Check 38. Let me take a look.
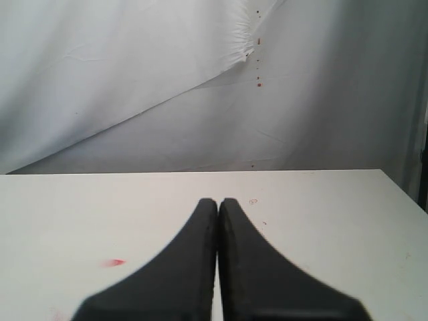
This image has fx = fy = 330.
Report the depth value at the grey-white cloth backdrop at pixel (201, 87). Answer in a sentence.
The camera is separated from the grey-white cloth backdrop at pixel (201, 87) by 92.7 centimeters.
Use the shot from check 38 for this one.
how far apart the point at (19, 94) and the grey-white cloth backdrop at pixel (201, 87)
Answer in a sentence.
The Euclidean distance from the point at (19, 94) to the grey-white cloth backdrop at pixel (201, 87) measures 50.1 centimeters.
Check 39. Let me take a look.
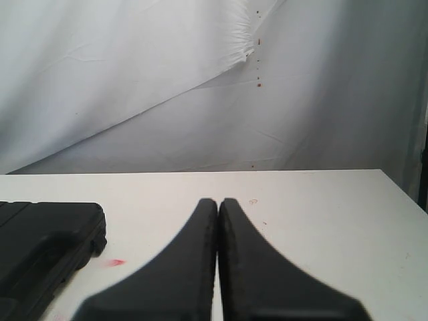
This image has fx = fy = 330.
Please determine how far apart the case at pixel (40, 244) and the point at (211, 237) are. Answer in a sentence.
The segment joining the case at pixel (40, 244) and the point at (211, 237) has a length of 39.9 centimeters.
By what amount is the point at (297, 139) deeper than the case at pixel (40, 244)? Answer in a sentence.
The depth offset of the point at (297, 139) relative to the case at pixel (40, 244) is 57.8 centimeters.
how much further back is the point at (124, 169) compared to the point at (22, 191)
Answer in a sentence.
The front-to-back separation from the point at (22, 191) back to the point at (124, 169) is 36.1 centimeters.
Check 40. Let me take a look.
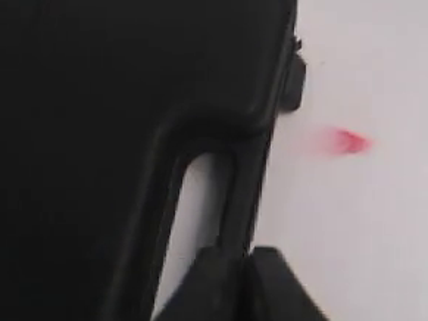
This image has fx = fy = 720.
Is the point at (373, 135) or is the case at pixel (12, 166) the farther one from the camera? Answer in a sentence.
Comparing the case at pixel (12, 166) and the point at (373, 135), the more distant object is the point at (373, 135).
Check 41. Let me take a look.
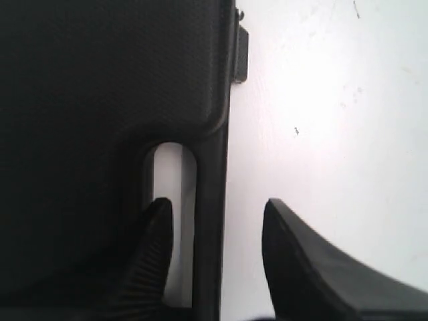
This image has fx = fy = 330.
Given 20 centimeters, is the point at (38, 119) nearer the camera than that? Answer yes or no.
yes
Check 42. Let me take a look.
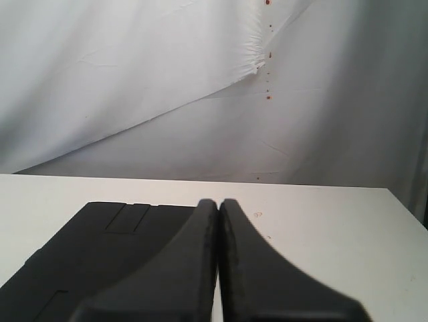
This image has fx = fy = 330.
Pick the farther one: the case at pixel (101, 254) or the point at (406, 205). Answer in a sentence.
In this photo, of the case at pixel (101, 254) and the point at (406, 205), the more distant one is the point at (406, 205).
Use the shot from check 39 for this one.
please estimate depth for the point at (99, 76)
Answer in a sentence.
From the lens, the point at (99, 76) is about 90.6 centimeters away.
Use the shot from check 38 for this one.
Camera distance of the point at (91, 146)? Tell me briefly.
The depth of the point at (91, 146) is 98.5 centimeters.
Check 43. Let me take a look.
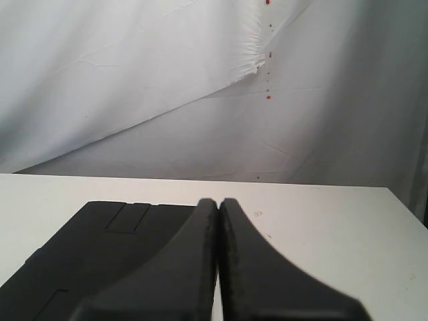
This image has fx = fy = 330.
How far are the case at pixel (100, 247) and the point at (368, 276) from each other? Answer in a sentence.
The distance from the case at pixel (100, 247) to the point at (368, 276) is 35.4 centimeters.
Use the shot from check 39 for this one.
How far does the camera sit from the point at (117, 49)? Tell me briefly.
The point at (117, 49) sits 88.0 centimeters from the camera.
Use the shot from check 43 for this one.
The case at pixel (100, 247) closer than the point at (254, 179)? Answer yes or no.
yes
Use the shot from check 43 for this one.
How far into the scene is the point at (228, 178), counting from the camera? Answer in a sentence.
The distance from the camera to the point at (228, 178) comes out to 101.7 centimeters.
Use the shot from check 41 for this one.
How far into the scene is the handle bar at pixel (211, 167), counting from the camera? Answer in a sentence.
Looking through the camera, the handle bar at pixel (211, 167) is about 15.1 centimeters away.
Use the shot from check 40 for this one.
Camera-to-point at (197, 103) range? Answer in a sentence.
The camera sees the point at (197, 103) at a depth of 31.2 centimeters.
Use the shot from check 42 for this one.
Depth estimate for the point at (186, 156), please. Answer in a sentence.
The range from the camera to the point at (186, 156) is 99.5 centimeters.
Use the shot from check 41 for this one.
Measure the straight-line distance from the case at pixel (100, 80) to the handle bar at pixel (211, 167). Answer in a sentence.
A string stretched from the case at pixel (100, 80) to the handle bar at pixel (211, 167) would measure 6.0 centimeters.
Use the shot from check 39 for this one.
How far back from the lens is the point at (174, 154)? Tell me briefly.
The point at (174, 154) is at a depth of 99.9 centimeters.
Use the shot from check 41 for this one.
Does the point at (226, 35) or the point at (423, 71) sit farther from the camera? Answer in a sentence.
For the point at (226, 35) versus the point at (423, 71), the deeper object is the point at (423, 71).
